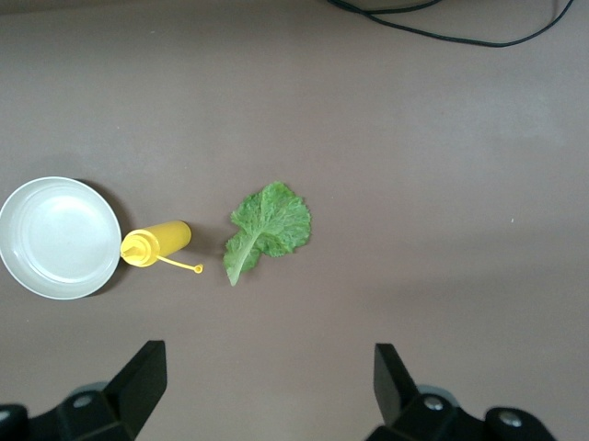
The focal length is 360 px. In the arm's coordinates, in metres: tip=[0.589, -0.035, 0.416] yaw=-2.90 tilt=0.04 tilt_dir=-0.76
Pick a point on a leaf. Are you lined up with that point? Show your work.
Leaf: at (272, 218)
Where the gripper would land: (293, 239)
Error right in the image ≈ -0.032 m
Error up in the image ≈ 0.034 m
Image right, in the arm's axes = (cos(yaw), sin(yaw)) = (cos(-2.90), sin(-2.90)) = (-0.971, -0.239)
Image up, in the arm's axes = (-sin(yaw), cos(yaw)) = (0.239, -0.971)
Move = error right * image right + error up * image up = -0.032 * (-0.971, -0.239) + 0.034 * (0.239, -0.971) = (0.039, -0.025) m
Goal = tip + move = (0.589, -0.035) + (0.039, -0.025) = (0.628, -0.060) m
Distance to move = sqrt(0.039^2 + (-0.025)^2) = 0.046 m
Lined up (within 0.02 m)? 0.046 >= 0.02, so no
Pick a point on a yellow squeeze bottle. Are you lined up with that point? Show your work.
Yellow squeeze bottle: at (148, 245)
Where the gripper would land: (293, 239)
Error right in the image ≈ -0.175 m
Error up in the image ≈ 0.010 m
Image right, in the arm's axes = (cos(yaw), sin(yaw)) = (cos(-2.90), sin(-2.90)) = (-0.971, -0.239)
Image up, in the arm's axes = (-sin(yaw), cos(yaw)) = (0.239, -0.971)
Move = error right * image right + error up * image up = -0.175 * (-0.971, -0.239) + 0.010 * (0.239, -0.971) = (0.172, 0.032) m
Goal = tip + move = (0.589, -0.035) + (0.172, 0.032) = (0.761, -0.003) m
Distance to move = sqrt(0.172^2 + 0.032^2) = 0.175 m
Lined up (within 0.02 m)? 0.175 >= 0.02, so no
